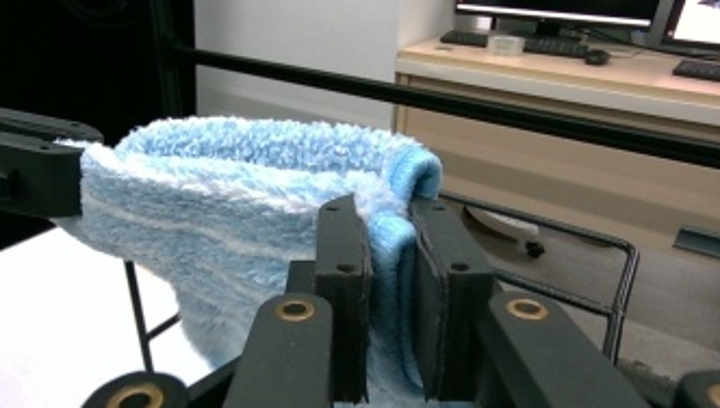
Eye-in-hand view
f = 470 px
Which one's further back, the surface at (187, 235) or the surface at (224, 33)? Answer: surface at (224, 33)
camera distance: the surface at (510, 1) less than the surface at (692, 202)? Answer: nope
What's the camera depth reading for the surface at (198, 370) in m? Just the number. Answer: 0.5
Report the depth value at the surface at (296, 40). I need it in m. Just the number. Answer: 1.5
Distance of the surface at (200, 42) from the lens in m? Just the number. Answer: 1.7
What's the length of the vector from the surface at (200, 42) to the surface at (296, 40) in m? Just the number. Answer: 0.4
